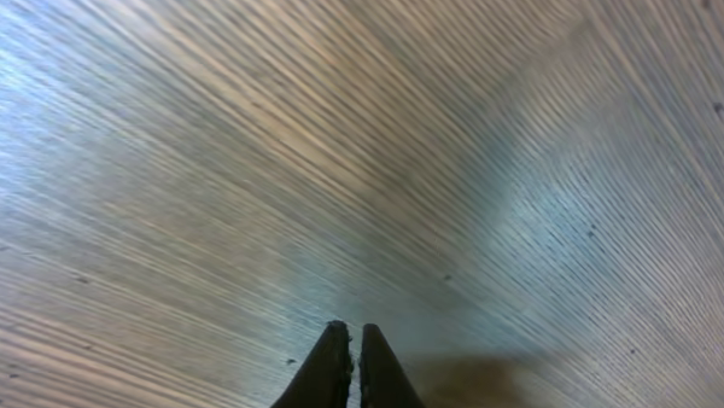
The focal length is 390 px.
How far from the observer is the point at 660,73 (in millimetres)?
139

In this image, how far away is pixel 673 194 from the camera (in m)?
0.17

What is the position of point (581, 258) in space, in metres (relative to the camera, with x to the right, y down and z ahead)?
(0.103, 0.026, 0.184)

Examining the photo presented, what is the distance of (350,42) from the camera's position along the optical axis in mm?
119

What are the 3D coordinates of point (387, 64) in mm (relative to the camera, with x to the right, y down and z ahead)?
(8, -44, 124)

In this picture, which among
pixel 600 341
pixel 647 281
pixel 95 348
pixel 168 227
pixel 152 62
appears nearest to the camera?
pixel 152 62

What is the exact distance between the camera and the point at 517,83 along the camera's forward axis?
13.4cm

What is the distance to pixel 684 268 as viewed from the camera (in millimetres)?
200

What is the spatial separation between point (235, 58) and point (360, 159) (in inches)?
2.05

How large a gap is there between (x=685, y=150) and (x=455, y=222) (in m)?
0.10

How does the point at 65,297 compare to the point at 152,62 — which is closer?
the point at 152,62

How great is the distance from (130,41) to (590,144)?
0.16 meters

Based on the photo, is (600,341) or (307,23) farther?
(600,341)

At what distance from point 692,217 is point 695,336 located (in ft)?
0.34

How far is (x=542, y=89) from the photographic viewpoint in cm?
13.6

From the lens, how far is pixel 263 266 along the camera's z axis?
159mm

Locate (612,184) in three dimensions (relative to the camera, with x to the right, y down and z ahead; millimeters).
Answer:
(104, -8, 163)

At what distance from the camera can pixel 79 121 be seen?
0.390 feet

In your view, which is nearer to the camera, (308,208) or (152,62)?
(152,62)

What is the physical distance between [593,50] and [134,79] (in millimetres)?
147

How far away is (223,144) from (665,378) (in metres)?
0.31

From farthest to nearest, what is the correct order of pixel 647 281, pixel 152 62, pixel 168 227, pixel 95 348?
pixel 647 281 → pixel 95 348 → pixel 168 227 → pixel 152 62

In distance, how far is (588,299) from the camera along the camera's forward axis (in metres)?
0.20
